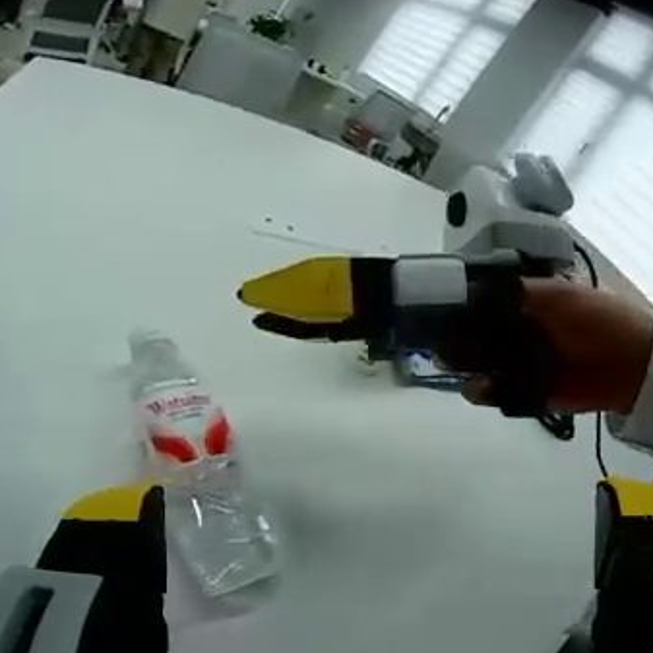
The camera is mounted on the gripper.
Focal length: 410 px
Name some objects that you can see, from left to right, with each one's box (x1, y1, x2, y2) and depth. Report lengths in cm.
clear plastic water bottle: [130, 329, 277, 597]; 18.3 cm
green potted plant: [248, 12, 295, 45]; 286.8 cm

